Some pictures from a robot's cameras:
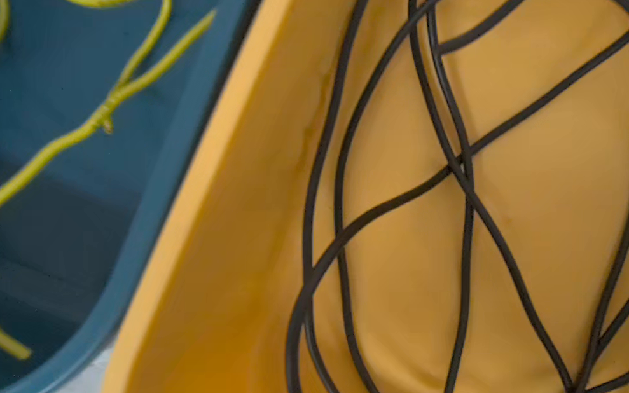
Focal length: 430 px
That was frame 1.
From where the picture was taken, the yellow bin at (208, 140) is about 10.6 centimeters away.
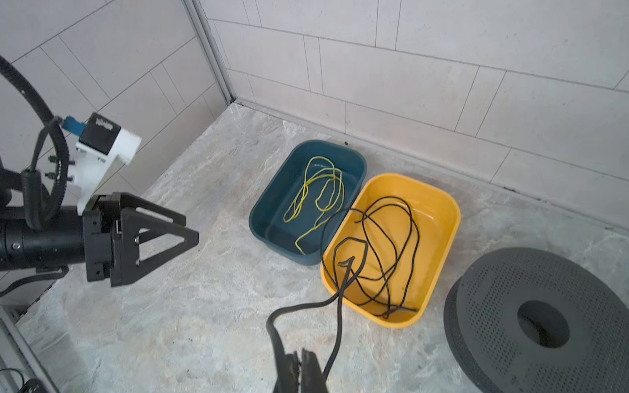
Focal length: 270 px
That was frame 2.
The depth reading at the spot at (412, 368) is 39.2 centimeters.
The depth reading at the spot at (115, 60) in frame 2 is 58.4 centimeters.
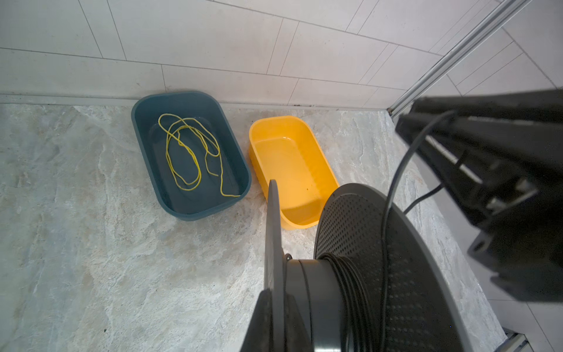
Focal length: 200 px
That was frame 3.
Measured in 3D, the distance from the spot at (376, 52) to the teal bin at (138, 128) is 59.9 centimeters.
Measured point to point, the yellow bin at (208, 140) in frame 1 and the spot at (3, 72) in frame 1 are 12.7 centimeters apart.
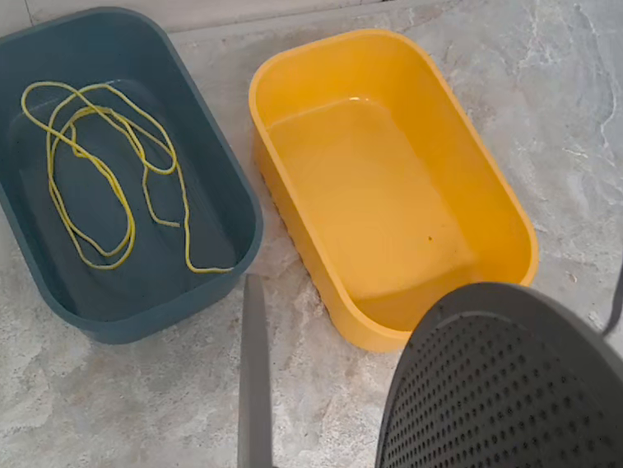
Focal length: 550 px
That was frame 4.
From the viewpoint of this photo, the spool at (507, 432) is 12.9 centimeters away.
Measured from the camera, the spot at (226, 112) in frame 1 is 10.7 centimeters away.
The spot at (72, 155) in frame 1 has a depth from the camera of 18.3 centimeters.
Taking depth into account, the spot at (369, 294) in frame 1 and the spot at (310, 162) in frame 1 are 4.9 centimeters apart.
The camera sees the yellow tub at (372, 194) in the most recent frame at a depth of 50.9 centimeters.
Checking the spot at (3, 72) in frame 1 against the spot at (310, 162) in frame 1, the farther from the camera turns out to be the spot at (3, 72) in frame 1.
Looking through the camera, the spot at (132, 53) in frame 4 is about 48.1 centimeters away.
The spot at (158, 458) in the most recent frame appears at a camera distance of 37.0 centimeters.
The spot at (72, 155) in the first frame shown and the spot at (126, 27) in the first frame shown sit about 5.0 centimeters from each other.
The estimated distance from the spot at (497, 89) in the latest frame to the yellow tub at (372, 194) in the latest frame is 18.6 centimeters.
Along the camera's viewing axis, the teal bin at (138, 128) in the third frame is 35.2 centimeters out.
